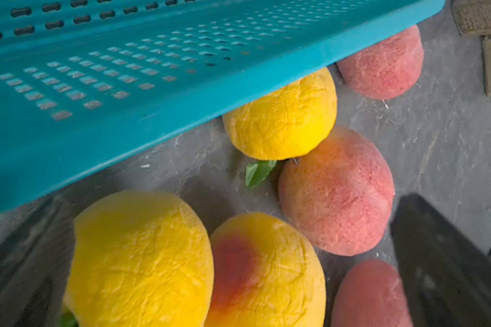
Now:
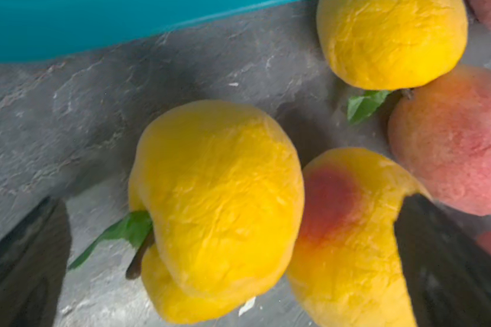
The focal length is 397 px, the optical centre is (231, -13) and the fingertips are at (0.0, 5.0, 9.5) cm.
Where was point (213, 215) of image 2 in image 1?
[140, 309]
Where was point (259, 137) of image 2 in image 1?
[177, 226]
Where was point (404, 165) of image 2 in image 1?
[292, 222]
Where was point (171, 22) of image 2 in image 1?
[114, 155]
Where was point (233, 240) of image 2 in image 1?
out of view
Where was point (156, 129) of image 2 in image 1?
[80, 230]
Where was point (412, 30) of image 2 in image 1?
[296, 111]
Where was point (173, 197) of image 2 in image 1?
[101, 298]
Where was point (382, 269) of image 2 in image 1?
[277, 324]
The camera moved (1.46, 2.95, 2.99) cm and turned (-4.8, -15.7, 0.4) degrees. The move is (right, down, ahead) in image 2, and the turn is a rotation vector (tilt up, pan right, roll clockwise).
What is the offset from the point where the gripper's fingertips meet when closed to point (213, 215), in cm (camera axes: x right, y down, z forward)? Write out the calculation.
In image 1: (140, 309)
Lens distortion: small
With the camera's turn undone = (140, 309) rotated by (4.8, 15.7, -0.4) degrees = (254, 251)
Disparity in x = 254 - 213 = 41 px
Pixels from centre = 254 - 231 = 23 px
Depth = (focal length · move right - pixels from centre · move ahead) / disparity = (397 · 1.46 - 23 · 2.99) / 41 = (579.62 - 68.77) / 41 = 510.85 / 41 = 12.5 cm
Right of the camera ≈ -0.6 cm
Down from the camera ≈ 6.7 cm
From the fingertips = (right, down, depth) - fingertips = (-0.6, 6.7, 12.5) - (0.0, 5.0, 9.5) = (-0.6, 1.7, 3.0) cm
Between the fingers? no
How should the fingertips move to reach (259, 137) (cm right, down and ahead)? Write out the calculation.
In image 1: (177, 226)
Lens distortion: small, but non-square pixels can throw off triangulation
Depth by eye ≈ 15.1 cm
Right of the camera ≈ 1.1 cm
Down from the camera ≈ 5.3 cm
From the fingertips = (right, down, depth) - fingertips = (1.1, 5.3, 15.1) - (0.0, 5.0, 9.5) = (1.1, 0.3, 5.6) cm
Between the fingers? no
